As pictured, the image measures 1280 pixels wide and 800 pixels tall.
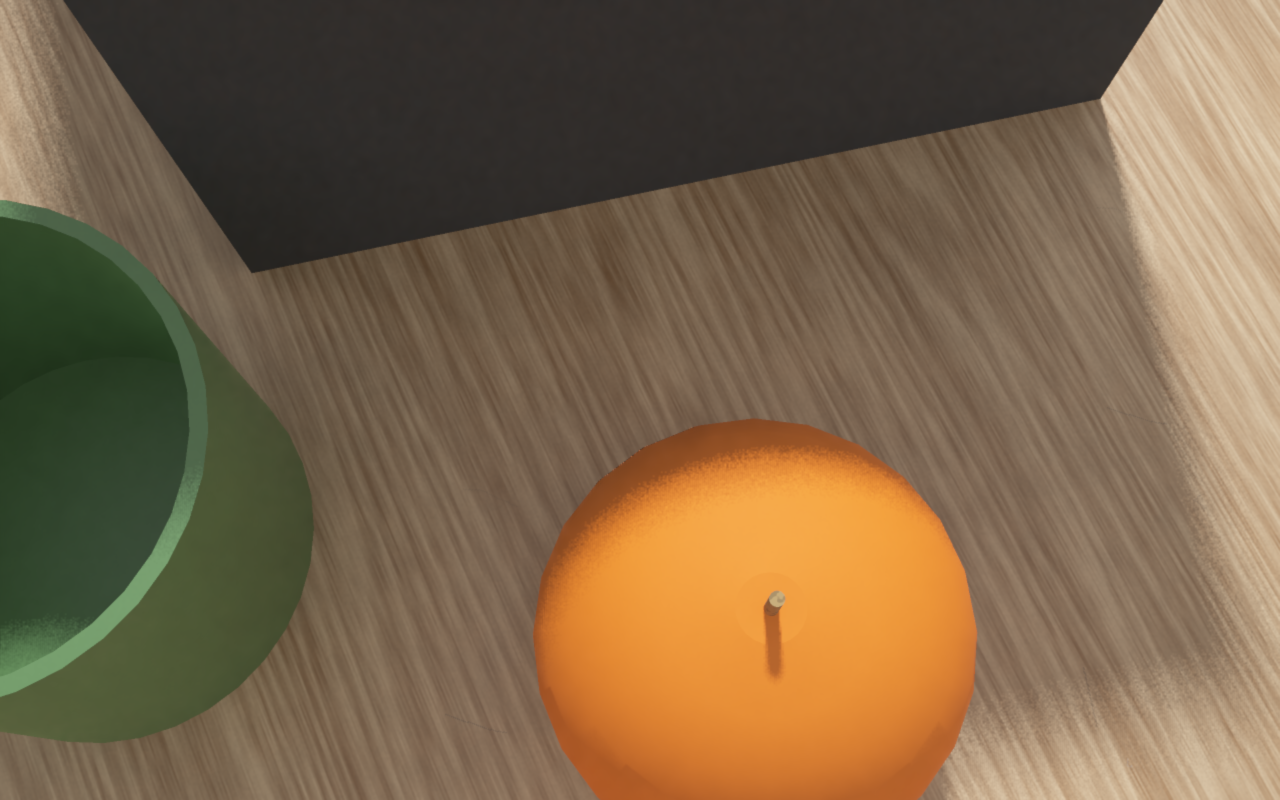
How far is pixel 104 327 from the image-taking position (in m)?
0.300

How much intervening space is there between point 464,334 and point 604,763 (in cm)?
11.5

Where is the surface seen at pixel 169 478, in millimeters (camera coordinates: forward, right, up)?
(311, -100, -17)

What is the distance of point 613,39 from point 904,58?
2.67 inches

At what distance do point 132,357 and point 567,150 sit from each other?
0.106 meters

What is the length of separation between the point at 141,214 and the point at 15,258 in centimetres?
7.1

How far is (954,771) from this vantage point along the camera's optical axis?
11.78 inches

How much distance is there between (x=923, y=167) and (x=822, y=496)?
4.77 inches

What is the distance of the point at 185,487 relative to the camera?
0.232 m

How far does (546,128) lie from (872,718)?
0.134 m

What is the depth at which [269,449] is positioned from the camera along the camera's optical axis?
0.279m

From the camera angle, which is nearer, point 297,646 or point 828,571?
point 828,571

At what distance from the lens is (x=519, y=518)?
0.313 meters

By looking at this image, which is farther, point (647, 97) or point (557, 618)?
point (647, 97)

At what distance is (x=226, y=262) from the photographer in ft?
1.082

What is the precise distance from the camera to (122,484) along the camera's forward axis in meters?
0.311

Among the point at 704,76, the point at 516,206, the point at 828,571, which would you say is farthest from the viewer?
the point at 516,206

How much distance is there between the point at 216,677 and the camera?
0.286m

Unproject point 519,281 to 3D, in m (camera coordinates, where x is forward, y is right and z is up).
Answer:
(0.329, -0.027, 0.027)

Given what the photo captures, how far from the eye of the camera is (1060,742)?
30.1 centimetres

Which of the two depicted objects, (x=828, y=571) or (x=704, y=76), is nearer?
(x=828, y=571)

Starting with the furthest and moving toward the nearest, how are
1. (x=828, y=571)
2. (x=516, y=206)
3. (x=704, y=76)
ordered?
(x=516, y=206) > (x=704, y=76) > (x=828, y=571)

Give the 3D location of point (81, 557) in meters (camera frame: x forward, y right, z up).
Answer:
(0.307, -0.117, -0.033)
